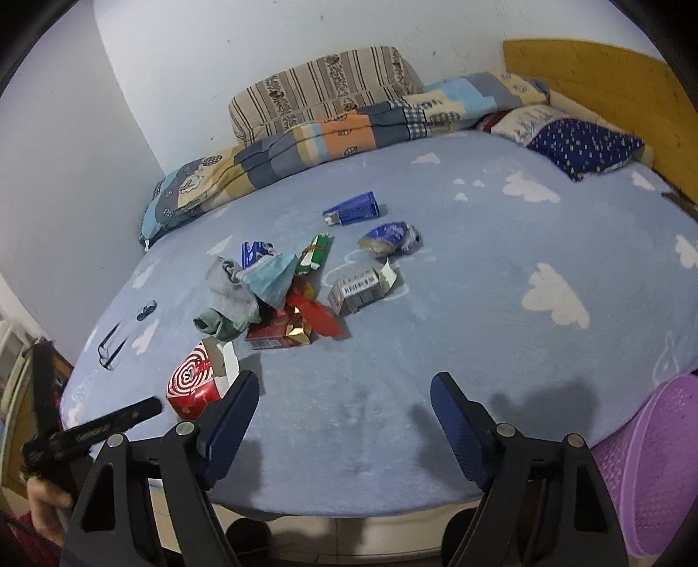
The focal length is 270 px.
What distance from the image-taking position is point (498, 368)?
0.217 m

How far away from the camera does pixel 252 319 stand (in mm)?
307

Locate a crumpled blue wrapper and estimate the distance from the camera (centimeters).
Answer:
[391,238], 35.7 centimeters

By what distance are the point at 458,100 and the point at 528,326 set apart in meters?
0.827

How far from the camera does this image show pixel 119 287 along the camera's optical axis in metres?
0.787

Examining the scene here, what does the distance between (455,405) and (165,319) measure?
56.3 centimetres

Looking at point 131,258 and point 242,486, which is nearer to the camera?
point 242,486

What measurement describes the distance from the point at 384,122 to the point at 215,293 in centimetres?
76.6

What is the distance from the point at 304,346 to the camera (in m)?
0.309

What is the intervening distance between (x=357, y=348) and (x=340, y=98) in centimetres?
101.7

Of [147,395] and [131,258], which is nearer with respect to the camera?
[147,395]

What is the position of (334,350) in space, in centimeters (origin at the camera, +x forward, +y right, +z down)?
(29.3, -1.0, 5.5)

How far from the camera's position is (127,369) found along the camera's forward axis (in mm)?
401

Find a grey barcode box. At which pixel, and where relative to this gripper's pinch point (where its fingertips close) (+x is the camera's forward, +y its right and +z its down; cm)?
[356, 290], offset (18.0, 1.3, -4.8)

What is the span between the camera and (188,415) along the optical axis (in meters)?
0.256

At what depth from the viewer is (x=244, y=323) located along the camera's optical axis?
12.06 inches

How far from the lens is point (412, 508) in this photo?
18.3 cm

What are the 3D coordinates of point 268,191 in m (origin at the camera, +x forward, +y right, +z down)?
(0.810, -0.249, -0.360)

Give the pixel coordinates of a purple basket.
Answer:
(655,471)

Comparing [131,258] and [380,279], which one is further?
[131,258]
